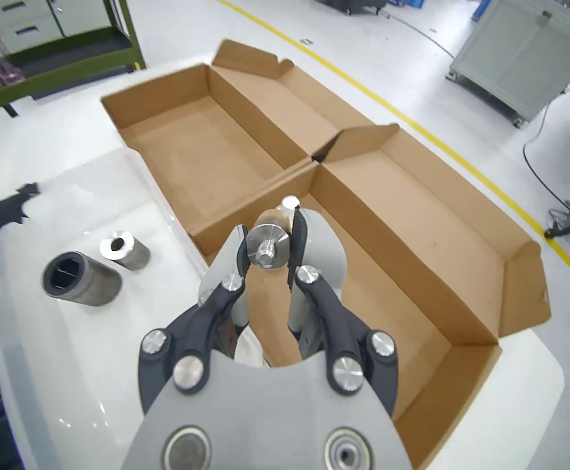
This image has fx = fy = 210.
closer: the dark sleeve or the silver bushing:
the dark sleeve
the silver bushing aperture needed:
3.6 cm
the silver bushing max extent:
5.9 cm
